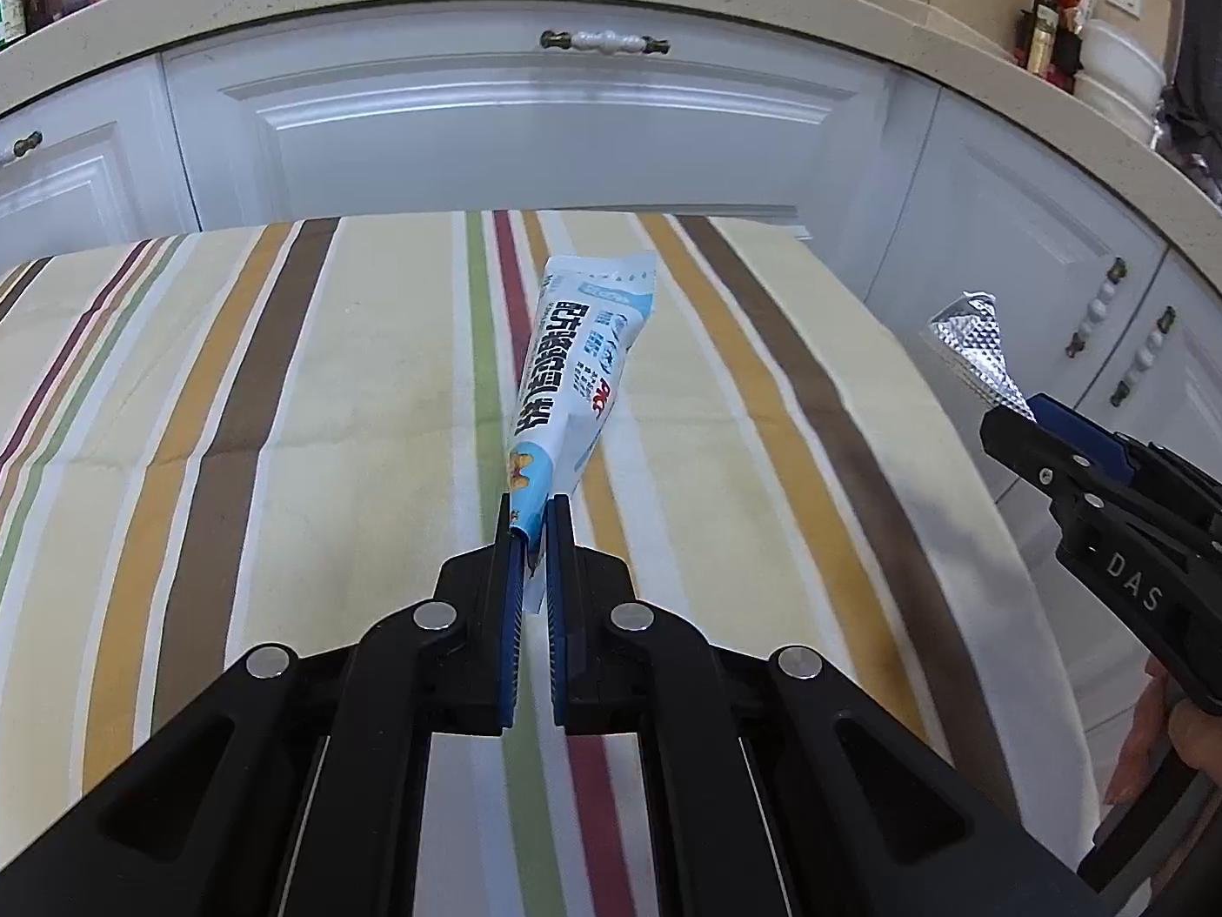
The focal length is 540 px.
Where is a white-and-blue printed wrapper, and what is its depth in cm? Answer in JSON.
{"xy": [595, 303], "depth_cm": 16.3}
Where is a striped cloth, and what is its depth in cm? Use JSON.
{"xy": [165, 456], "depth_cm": 20.7}
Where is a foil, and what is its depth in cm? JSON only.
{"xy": [962, 334], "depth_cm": 15.2}
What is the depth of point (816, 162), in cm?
55.7
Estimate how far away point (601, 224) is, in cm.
37.8
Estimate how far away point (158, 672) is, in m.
0.137
